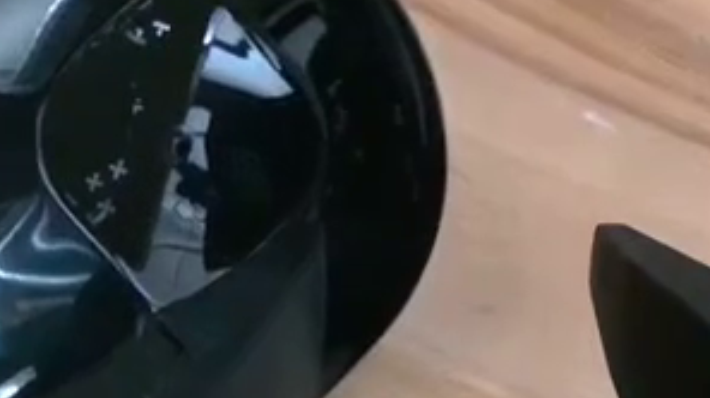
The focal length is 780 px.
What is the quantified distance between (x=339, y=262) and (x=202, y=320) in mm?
46

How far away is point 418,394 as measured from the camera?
0.13 metres

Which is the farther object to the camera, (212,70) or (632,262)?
(212,70)

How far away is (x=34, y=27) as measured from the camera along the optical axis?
120mm

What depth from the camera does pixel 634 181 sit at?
0.12 metres

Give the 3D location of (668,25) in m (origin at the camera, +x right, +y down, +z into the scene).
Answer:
(0.047, -0.026, 0.111)

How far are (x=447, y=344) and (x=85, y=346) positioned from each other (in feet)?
0.19

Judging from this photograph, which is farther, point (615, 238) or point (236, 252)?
point (236, 252)

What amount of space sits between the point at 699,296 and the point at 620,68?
45 millimetres

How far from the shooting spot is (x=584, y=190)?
0.12 metres

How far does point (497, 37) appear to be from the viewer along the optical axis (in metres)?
0.12

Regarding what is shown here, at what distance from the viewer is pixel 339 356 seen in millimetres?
128

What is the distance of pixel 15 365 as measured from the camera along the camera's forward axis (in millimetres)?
130

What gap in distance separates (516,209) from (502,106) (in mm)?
16

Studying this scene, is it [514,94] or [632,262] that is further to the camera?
[514,94]

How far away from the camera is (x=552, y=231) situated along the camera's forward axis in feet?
0.40

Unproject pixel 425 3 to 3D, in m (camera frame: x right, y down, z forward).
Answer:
(0.011, -0.030, 0.117)

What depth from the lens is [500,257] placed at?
12.4 cm

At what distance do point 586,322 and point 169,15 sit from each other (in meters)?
0.08

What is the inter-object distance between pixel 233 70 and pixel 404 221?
0.04 m

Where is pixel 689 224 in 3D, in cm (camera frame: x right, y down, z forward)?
(5.1, 0.4, 11.7)
